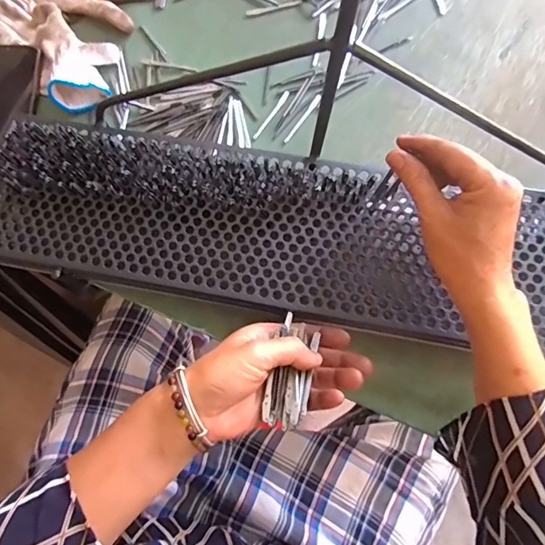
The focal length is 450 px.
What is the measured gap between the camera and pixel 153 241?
398mm

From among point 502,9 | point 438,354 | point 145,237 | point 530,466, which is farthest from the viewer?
point 502,9

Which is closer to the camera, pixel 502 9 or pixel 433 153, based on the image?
pixel 433 153

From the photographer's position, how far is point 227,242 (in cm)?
39.8

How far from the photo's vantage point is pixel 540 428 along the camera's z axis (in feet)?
0.987

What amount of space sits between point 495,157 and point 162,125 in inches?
14.27

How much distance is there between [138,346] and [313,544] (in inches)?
10.66

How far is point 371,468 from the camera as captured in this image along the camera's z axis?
489 millimetres

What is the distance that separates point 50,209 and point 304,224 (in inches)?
9.35

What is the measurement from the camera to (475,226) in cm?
31.2

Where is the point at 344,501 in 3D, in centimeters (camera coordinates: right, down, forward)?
(7.1, 23.2, 46.9)

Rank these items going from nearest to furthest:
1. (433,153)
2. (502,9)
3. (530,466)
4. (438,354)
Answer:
(530,466) < (433,153) < (438,354) < (502,9)

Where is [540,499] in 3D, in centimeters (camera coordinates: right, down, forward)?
(16.3, 13.9, 29.2)

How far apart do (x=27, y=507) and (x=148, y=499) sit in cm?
8.2

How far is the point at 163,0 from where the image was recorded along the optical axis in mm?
527

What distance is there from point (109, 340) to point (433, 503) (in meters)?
0.398

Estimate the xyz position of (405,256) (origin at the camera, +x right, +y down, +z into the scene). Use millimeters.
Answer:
(113, -14, 396)

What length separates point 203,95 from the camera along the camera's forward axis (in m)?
0.499

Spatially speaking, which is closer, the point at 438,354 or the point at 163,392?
the point at 163,392

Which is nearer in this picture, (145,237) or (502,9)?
(145,237)

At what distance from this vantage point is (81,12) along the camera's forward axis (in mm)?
517

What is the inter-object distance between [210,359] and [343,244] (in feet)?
0.522

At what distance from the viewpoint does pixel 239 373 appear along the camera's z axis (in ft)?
1.022
